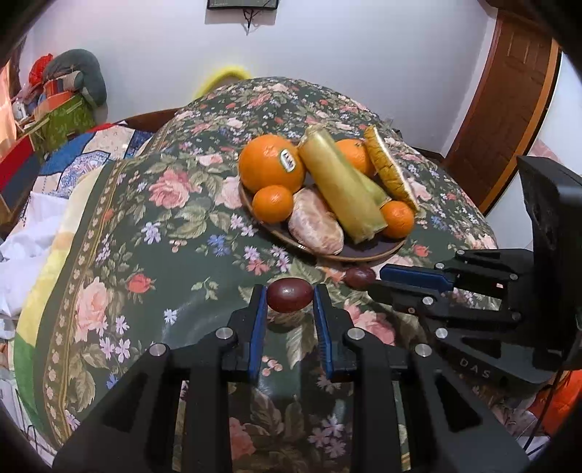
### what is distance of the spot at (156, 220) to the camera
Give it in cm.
17.9 centimeters

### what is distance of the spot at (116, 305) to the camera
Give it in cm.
11.9 centimeters

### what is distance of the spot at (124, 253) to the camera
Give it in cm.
14.9 centimeters

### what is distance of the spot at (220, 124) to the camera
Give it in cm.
40.1 centimeters

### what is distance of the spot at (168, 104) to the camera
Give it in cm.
112.2 centimeters

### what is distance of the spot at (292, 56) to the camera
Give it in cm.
108.6 centimeters

